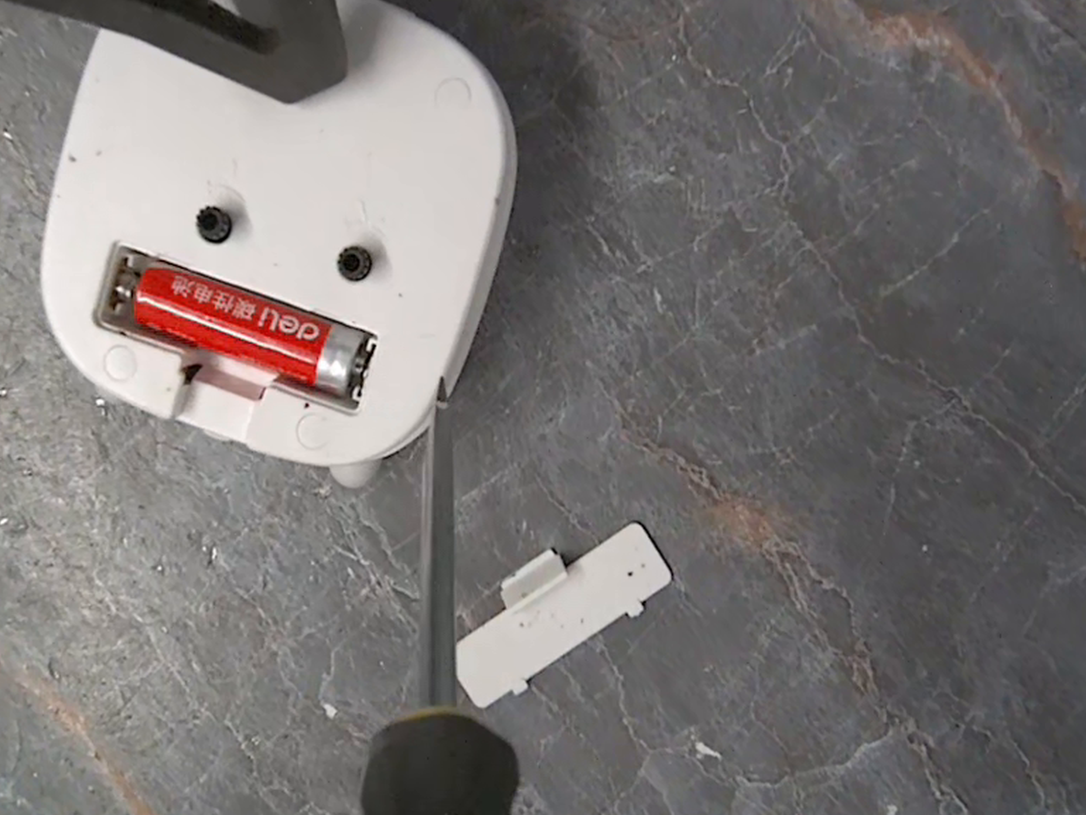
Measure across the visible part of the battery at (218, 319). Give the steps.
Actual size ≈ 5.5 cm
Edge pixels: (112, 283), (364, 369)
Size in the image = sqrt((364 - 112)^2 + (369 - 283)^2) = 266 px
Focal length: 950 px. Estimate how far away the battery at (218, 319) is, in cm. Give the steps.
Distance = focal length * actual size / size in the image = 950 * 5.5 / 266 = 19.6 cm
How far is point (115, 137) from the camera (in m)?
0.20
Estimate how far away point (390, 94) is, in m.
0.19
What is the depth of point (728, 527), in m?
0.24
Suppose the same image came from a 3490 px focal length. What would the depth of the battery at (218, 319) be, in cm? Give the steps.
Distance = focal length * actual size / size in the image = 3490 * 5.5 / 266 = 72.2 cm
